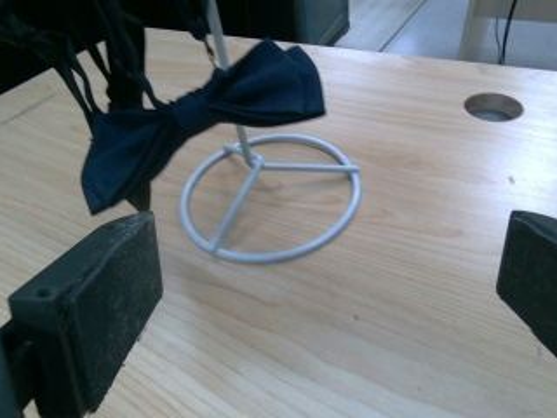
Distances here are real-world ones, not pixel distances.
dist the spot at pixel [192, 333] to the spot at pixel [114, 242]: 15.3 cm.
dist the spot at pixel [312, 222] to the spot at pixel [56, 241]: 19.0 cm.
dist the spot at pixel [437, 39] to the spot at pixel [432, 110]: 193.1 cm.
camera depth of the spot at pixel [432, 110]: 33.8 cm.
